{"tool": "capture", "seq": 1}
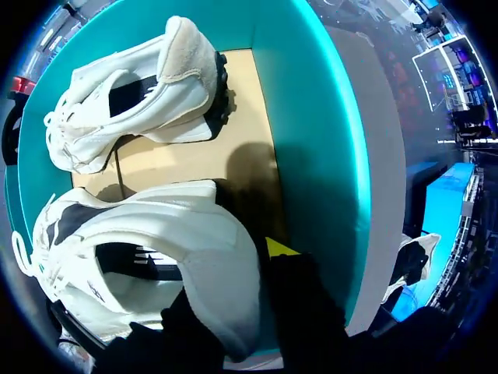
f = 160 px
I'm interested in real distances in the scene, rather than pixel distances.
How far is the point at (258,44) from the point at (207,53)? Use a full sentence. As the crow flies, the point at (258,44) to the point at (207,53) is 0.095 meters.
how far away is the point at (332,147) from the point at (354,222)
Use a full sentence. The segment joining the point at (354,222) and the point at (332,147) has a length of 0.038 meters.
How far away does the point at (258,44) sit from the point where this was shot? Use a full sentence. The camera sees the point at (258,44) at a depth of 0.139 meters.
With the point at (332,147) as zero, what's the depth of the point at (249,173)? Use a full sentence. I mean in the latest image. Along the viewing axis, the point at (249,173) lies beyond the point at (332,147) by 0.116 meters.
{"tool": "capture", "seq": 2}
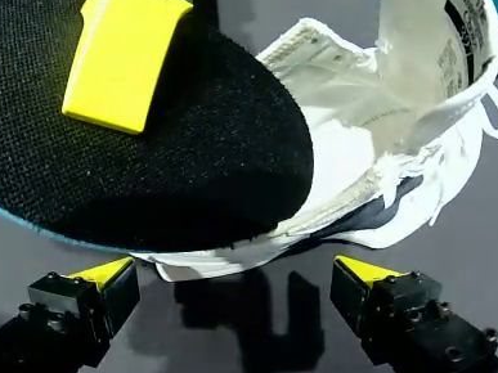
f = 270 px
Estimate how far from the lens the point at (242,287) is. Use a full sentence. Along the camera's viewing axis, the point at (242,287) is 0.180 meters out.
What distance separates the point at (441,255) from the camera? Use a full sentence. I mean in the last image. The range from the camera to the point at (441,255) is 0.182 meters.
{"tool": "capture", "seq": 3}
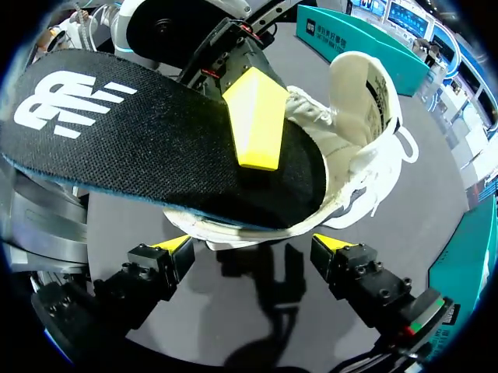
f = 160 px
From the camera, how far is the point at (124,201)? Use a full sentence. The camera sees the point at (124,201) at a depth of 0.208 meters.
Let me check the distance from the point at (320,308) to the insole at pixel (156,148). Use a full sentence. Taking depth into account, the point at (320,308) and the insole at pixel (156,148) are 0.222 meters apart.
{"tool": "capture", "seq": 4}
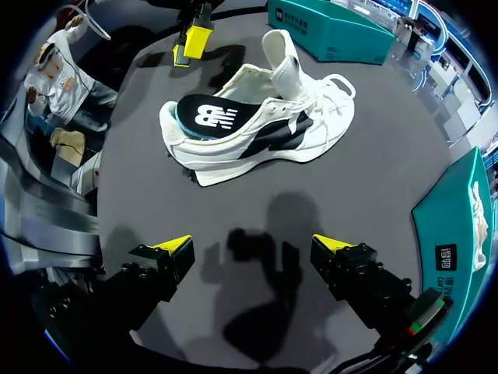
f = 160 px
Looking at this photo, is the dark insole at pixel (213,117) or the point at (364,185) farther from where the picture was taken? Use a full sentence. Depth comparison of the dark insole at pixel (213,117) and the point at (364,185): the farther is the point at (364,185).
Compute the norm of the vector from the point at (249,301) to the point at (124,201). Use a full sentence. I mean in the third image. The segment joining the point at (249,301) and the point at (124,201) has a length of 0.236 meters.
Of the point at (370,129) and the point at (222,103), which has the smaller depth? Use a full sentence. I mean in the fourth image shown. Between the point at (222,103) and the point at (370,129), the nearer to the camera turns out to be the point at (222,103).
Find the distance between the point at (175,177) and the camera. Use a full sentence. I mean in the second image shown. Measured from the camera, the point at (175,177) is 0.066 meters away.
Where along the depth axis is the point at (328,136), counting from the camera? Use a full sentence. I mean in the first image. As far as I can tell, the point at (328,136) is 0.075 meters from the camera.
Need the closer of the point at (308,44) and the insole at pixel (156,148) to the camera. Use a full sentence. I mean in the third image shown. Of the point at (308,44) and the insole at pixel (156,148), the shallower in depth is the insole at pixel (156,148).
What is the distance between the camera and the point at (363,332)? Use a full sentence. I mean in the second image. The distance between the lens and the point at (363,332) is 0.076 meters.
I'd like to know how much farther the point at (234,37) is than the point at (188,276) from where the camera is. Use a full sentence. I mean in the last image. The point at (234,37) is farther from the camera than the point at (188,276) by 0.210 meters.
